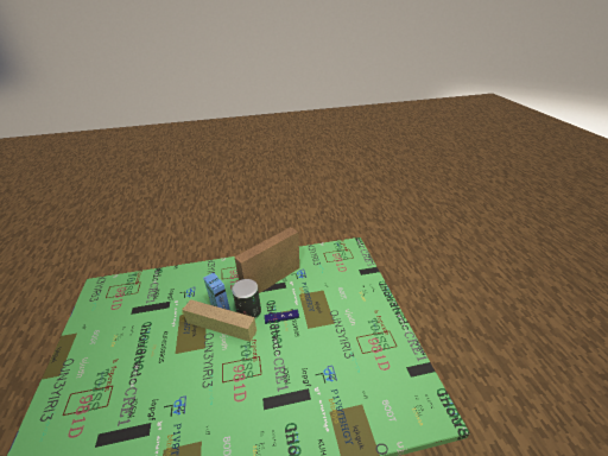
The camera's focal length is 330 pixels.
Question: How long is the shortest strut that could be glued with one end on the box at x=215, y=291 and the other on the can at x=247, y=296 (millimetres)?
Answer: 21 mm

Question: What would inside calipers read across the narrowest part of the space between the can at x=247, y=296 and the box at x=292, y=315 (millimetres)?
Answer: 15 mm

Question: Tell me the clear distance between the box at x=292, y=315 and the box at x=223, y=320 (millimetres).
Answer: 31 mm

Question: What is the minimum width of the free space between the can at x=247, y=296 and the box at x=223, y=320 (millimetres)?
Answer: 17 mm

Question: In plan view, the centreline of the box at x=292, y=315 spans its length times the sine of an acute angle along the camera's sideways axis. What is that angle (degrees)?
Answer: 80 deg

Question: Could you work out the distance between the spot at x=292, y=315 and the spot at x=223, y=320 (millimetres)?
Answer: 201 mm

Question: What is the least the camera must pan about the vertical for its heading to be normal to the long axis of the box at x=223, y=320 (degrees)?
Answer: 19 deg

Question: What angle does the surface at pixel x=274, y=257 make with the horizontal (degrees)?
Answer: 90 deg

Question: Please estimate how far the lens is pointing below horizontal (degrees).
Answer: 36 deg

